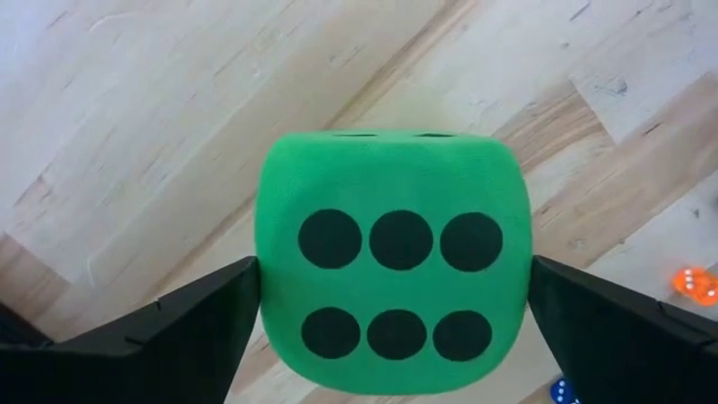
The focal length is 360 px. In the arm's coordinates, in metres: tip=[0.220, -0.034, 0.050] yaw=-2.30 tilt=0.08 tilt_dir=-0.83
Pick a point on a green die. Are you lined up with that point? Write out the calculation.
Green die: pixel (392, 275)
Going straight down, the gripper lands at: (395, 268)
Gap right in the image ≈ -0.002 m
Gap up in the image ≈ 0.004 m
Image right, in the arm's axes = (cos(yaw), sin(yaw)) = (cos(-2.30), sin(-2.30)) = (-0.666, -0.746)
Image up, in the arm's axes = (-sin(yaw), cos(yaw)) = (0.746, -0.666)
Move = gap right × image right + gap up × image up = -0.002 × (-0.666, -0.746) + 0.004 × (0.746, -0.666) = (0.004, -0.001) m
New position = tip + move = (0.220, -0.034) + (0.004, -0.001) = (0.224, -0.035) m
Distance to move = √(0.004² + (-0.001)²) = 0.004 m
Lined up (within 0.02 m)? 0.004 < 0.02, so yes
